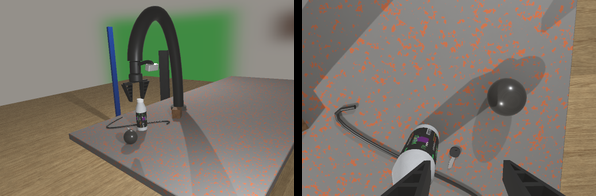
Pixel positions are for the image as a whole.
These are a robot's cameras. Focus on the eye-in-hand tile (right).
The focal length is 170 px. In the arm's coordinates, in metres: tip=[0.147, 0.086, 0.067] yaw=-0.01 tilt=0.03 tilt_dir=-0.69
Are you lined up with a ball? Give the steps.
Ball: pixel (506, 97)
Where the gripper would land: (457, 112)
Offset right in the picture ~ 0.063 m
Offset up in the picture ~ 0.037 m
Picture right, in the arm's axes = (cos(yaw), sin(yaw)) = (cos(-0.01), sin(-0.01)) = (1.000, -0.010)
Picture up, in the arm's axes = (-sin(yaw), cos(yaw)) = (0.010, 1.000)
Move = offset right * picture right + offset up * picture up = 0.063 * (1.000, -0.010) + 0.037 * (0.010, 1.000) = (0.063, 0.036) m
New position = tip + move = (0.147, 0.086) + (0.063, 0.036) = (0.210, 0.122) m
Distance to move = sqrt(0.063**2 + 0.036**2) = 0.073 m
Lined up (within 0.02 m)? 0.073 >= 0.02, so no
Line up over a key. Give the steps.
Key: pixel (453, 155)
Where the gripper would land: (457, 112)
Offset right in the picture ~ -0.007 m
Offset up in the picture ~ -0.077 m
Picture right, in the arm's axes = (cos(yaw), sin(yaw)) = (cos(-0.01), sin(-0.01)) = (1.000, -0.010)
Picture up, in the arm's axes = (-sin(yaw), cos(yaw)) = (0.010, 1.000)
Move = offset right * picture right + offset up * picture up = -0.007 * (1.000, -0.010) + (-0.077) * (0.010, 1.000) = (-0.008, -0.077) m
New position = tip + move = (0.147, 0.086) + (-0.008, -0.077) = (0.139, 0.009) m
Distance to move = sqrt((-0.008)**2 + (-0.077)**2) = 0.077 m
Lined up before moving (within 0.02 m)? 0.077 >= 0.02, so no
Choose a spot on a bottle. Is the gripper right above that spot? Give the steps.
Bottle: pixel (417, 152)
Where the gripper would land: (457, 112)
Offset right in the picture ~ -0.051 m
Offset up in the picture ~ -0.021 m
Picture right, in the arm's axes = (cos(yaw), sin(yaw)) = (cos(-0.01), sin(-0.01)) = (1.000, -0.010)
Picture up, in the arm's axes = (-sin(yaw), cos(yaw)) = (0.010, 1.000)
Move = offset right * picture right + offset up * picture up = -0.051 * (1.000, -0.010) + (-0.021) * (0.010, 1.000) = (-0.051, -0.020) m
New position = tip + move = (0.147, 0.086) + (-0.051, -0.020) = (0.096, 0.066) m
Distance to move = sqrt((-0.051)**2 + (-0.020)**2) = 0.055 m
Lined up (within 0.02 m)? 0.055 >= 0.02, so no
